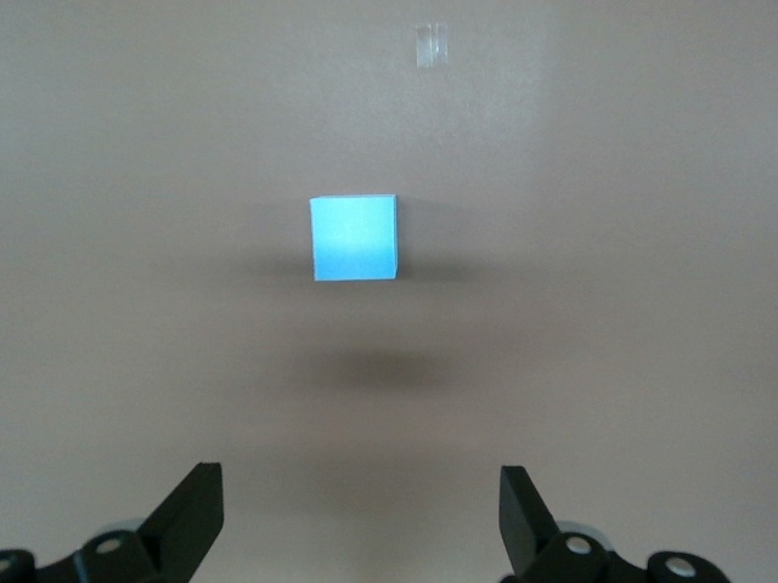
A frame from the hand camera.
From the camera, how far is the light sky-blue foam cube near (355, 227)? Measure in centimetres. Around 34.4 cm
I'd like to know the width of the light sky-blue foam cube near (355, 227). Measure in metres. Around 0.060 m
